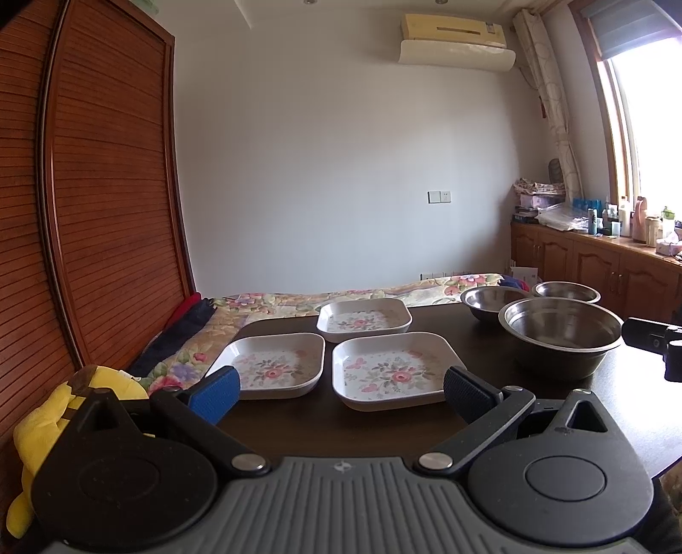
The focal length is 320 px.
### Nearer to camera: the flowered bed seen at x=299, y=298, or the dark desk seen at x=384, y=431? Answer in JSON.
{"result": "dark desk"}

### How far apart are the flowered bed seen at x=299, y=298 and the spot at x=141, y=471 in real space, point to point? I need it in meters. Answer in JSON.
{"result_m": 1.55}

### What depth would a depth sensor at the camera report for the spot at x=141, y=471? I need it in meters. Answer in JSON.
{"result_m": 0.05}

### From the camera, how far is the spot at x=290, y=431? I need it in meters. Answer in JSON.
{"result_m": 0.30}

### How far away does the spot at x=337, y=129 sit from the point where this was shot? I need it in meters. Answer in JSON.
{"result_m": 2.08}

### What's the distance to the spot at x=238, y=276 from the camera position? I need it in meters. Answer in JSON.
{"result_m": 2.39}

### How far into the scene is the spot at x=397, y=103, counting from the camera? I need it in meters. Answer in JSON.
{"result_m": 2.01}

